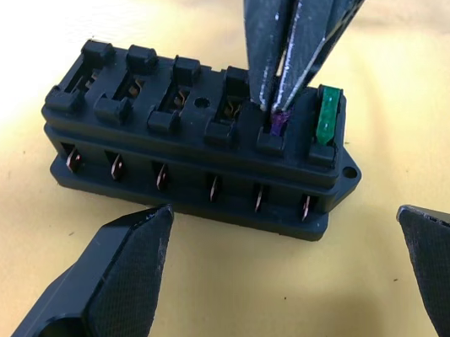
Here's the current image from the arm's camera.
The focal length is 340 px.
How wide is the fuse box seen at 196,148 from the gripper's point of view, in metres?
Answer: The fuse box seen at 196,148 is approximately 0.048m in width.
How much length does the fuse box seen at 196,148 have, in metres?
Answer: Based on the photo, the length of the fuse box seen at 196,148 is estimated at 0.104m.
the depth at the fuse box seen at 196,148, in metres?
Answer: The fuse box seen at 196,148 has a depth from the camera of 0.098m.
